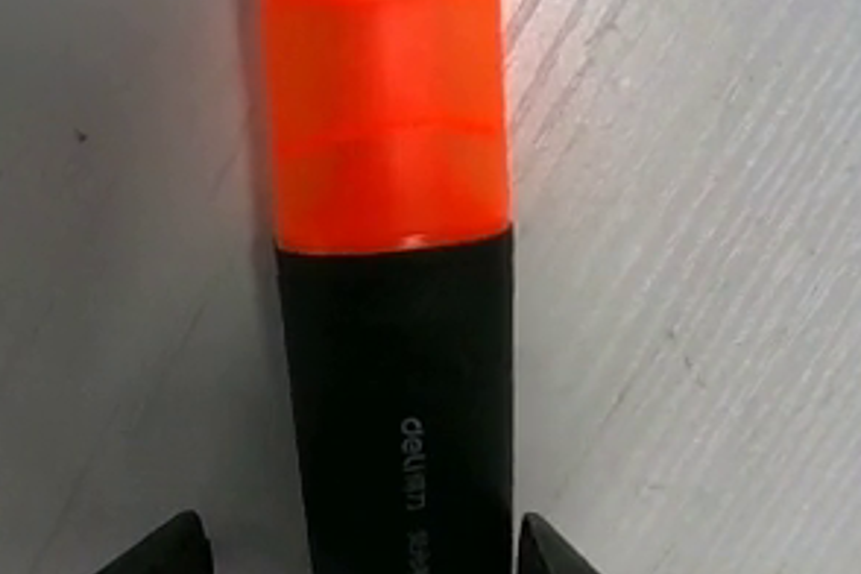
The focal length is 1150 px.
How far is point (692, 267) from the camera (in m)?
0.146
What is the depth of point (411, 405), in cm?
13.0
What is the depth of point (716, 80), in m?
0.139
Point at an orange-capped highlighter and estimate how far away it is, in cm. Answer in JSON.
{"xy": [385, 42], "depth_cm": 11.8}
